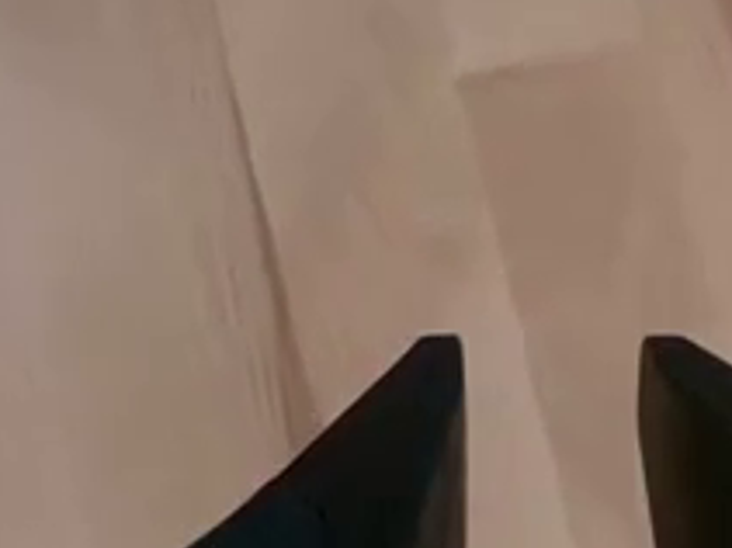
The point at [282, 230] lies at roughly 22.9 cm from the camera.
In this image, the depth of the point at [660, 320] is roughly 24.5 cm.
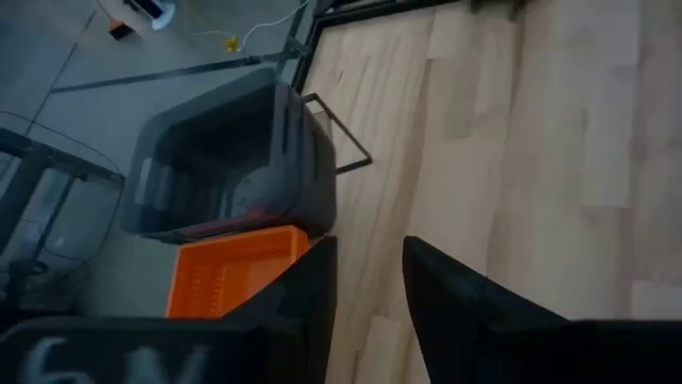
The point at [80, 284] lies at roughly 225.4 cm from the camera.
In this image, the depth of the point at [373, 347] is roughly 45.7 cm.
